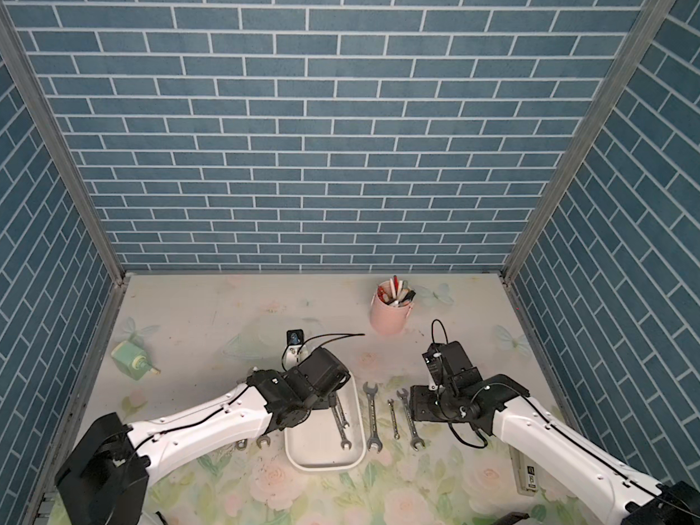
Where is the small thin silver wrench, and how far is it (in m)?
(397, 435), 0.912 m
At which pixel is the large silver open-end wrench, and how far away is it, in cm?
(375, 439), 90.9 cm
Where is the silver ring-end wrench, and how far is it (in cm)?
(345, 444), 89.6 cm
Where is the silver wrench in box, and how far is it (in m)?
(417, 442), 0.906 m
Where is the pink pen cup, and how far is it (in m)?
(391, 307), 1.007 m
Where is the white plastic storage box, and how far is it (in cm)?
(313, 444), 89.6 cm
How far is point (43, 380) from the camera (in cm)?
90.7
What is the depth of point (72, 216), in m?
1.035
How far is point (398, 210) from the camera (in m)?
1.101
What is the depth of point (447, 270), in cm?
127.5
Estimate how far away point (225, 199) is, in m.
1.069
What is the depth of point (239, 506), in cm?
81.8
